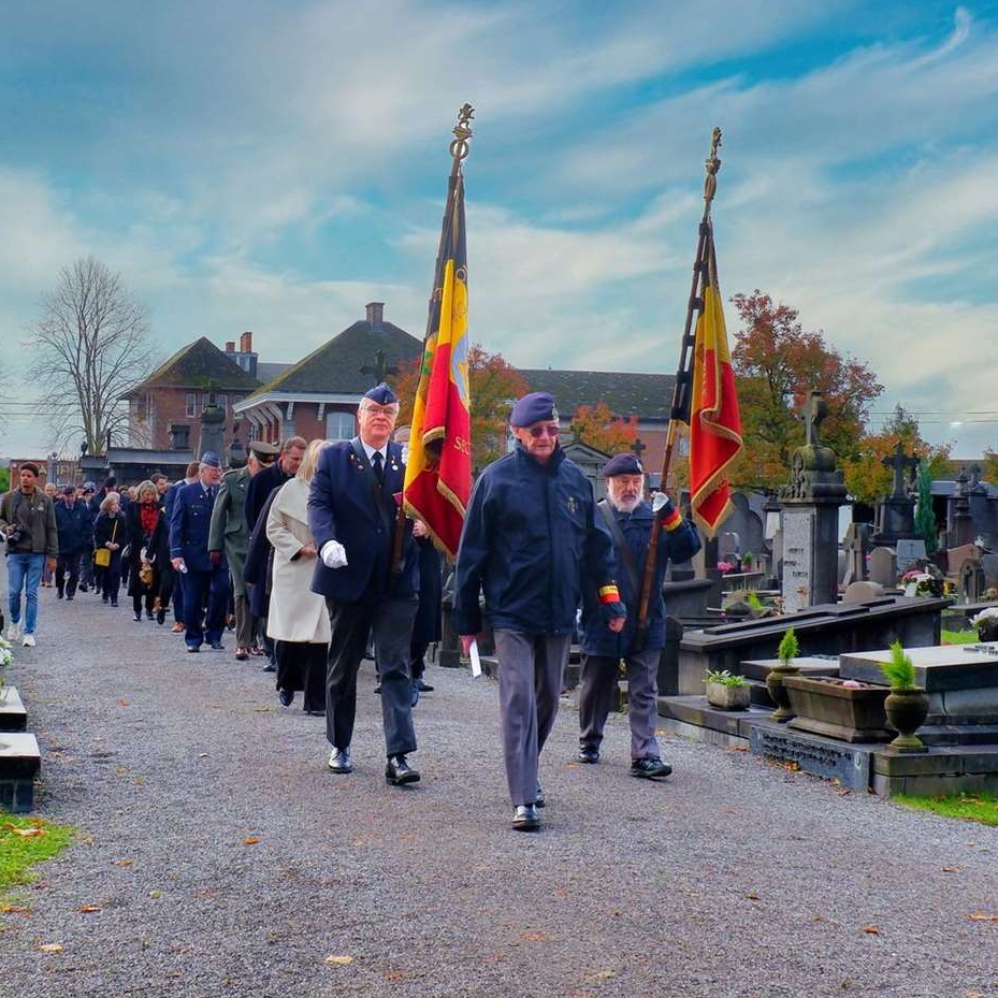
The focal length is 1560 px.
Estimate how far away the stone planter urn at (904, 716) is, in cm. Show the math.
Endpoints: (906, 688), (906, 752)
Actual span ≈ 36.6 cm
Span in the image = 752 − 688 = 64 px
Depth = focal length × actual span ÷ span in the image = 1560 × 36.6 ÷ 64 = 892.1 cm
